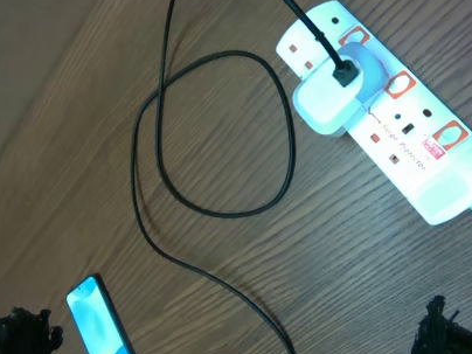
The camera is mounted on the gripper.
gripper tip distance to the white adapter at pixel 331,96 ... 230 mm.
